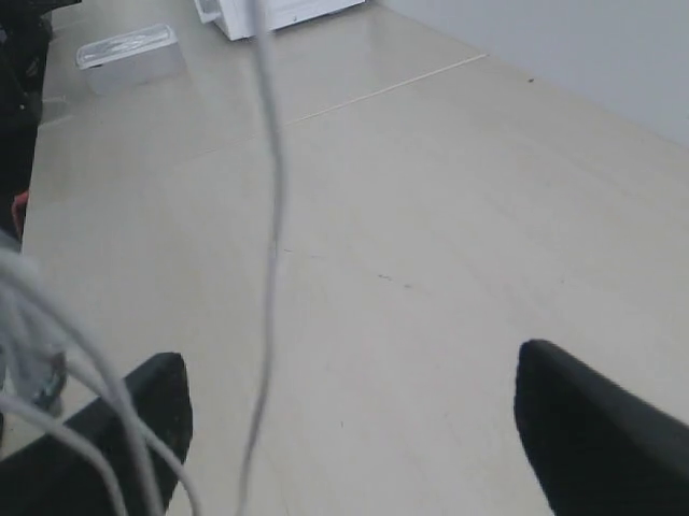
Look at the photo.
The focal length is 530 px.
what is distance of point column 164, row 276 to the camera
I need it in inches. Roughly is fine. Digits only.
22
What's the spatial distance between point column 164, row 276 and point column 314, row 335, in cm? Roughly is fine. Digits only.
20
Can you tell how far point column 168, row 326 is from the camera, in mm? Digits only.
499
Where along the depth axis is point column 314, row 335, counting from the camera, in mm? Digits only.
458
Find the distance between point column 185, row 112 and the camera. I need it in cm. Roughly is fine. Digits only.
88
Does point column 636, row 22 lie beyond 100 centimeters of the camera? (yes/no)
no
